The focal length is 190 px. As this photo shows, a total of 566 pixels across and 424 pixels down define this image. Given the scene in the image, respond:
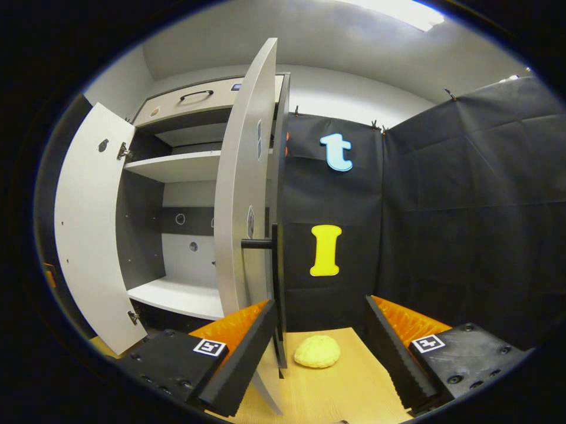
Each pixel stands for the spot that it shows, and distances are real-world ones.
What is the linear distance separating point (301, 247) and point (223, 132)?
0.75 meters

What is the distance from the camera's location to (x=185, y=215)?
24.50 inches

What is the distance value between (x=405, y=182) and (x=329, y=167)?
45.3 cm

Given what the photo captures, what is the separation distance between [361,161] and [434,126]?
535mm

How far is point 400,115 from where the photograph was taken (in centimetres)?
130.6

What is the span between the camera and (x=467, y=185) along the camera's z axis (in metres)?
0.46

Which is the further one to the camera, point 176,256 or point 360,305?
point 360,305

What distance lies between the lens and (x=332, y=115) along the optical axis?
1.21 metres

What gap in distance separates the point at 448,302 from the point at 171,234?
45.84 inches

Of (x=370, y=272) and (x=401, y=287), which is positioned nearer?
(x=401, y=287)

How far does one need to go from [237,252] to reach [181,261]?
1.979ft

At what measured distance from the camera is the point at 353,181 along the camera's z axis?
105.2 cm

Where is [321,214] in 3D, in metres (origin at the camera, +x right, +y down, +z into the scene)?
(0.214, 0.017, 1.027)

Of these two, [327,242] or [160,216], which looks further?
[327,242]

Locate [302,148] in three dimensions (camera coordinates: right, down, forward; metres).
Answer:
(0.104, -0.434, 1.070)

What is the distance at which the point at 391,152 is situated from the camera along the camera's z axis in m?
1.00

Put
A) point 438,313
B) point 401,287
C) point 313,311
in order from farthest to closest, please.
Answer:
point 313,311 → point 401,287 → point 438,313

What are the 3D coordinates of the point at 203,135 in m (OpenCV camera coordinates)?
(-0.300, -0.309, 0.585)

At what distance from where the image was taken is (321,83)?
4.213 feet

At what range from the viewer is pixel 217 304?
0.45 meters

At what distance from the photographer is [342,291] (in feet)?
3.22

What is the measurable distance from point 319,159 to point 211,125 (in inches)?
27.96

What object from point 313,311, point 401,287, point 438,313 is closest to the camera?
point 438,313
